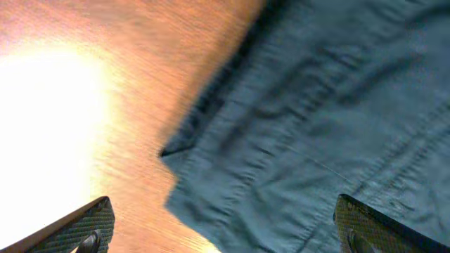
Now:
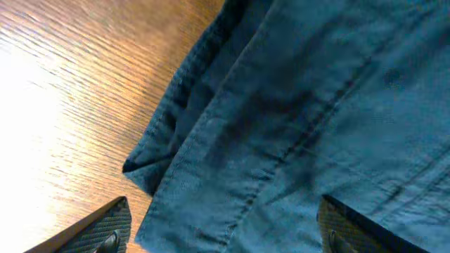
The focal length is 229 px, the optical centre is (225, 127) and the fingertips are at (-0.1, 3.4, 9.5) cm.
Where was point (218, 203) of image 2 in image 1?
[225, 182]
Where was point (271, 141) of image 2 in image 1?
[262, 139]
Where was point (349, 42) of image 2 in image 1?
[315, 76]
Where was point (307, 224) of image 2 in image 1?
[291, 207]
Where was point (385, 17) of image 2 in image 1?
[336, 60]
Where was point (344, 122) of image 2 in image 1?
[315, 129]
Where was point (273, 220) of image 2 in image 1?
[265, 200]
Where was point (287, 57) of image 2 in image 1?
[274, 84]
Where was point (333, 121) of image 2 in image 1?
[306, 127]
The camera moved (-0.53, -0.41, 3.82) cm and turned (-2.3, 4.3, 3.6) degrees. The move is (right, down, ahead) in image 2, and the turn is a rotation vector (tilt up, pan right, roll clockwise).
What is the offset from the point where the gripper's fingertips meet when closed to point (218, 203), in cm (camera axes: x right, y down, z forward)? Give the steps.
Match in image 1: (225, 182)
Lens distortion: small
With the camera's turn undone = (225, 182) rotated by (2.3, -4.3, -3.6) degrees = (211, 173)
Shift in y = 173 - 203 = -30 px
Pixels from centre = 173 - 127 = 46 px
Depth = (focal length · move down - pixels from centre · move ahead) / shift = (229 · (-0.41) - 46 · 3.82) / (-30) = (-93.89 - 175.72) / (-30) = -269.61 / (-30) = 9.0 cm
Right of the camera = (x - centre x) · depth / focal length = (218 - 225) · 9.0 / 229 = -0.3 cm
Down from the camera = (y - centre y) · depth / focal length = (203 - 127) · 9.0 / 229 = 3.0 cm
From the fingertips = (right, down, depth) - fingertips = (-0.3, 3.0, 9.0) - (-0.1, 3.4, 9.5) = (-0.2, -0.4, -0.5) cm
Between the fingers? yes
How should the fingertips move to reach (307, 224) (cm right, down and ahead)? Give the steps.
Match in image 1: (291, 207)
Lens distortion: small
With the camera's turn undone = (291, 207) rotated by (2.3, -4.3, -3.6) degrees = (276, 192)
Shift in y = 192 - 224 = -32 px
Pixels from centre = 192 - 127 = 65 px
Depth = (focal length · move down - pixels from centre · move ahead) / shift = (229 · (-0.41) - 65 · 3.82) / (-32) = (-93.89 - 248.3) / (-32) = -342.19 / (-32) = 10.7 cm
Right of the camera = (x - centre x) · depth / focal length = (307 - 225) · 10.7 / 229 = 3.8 cm
Down from the camera = (y - centre y) · depth / focal length = (224 - 127) · 10.7 / 229 = 4.5 cm
From the fingertips = (right, down, depth) - fingertips = (3.8, 4.5, 10.7) - (-0.1, 3.4, 9.5) = (3.9, 1.1, 1.2) cm
Between the fingers? maybe
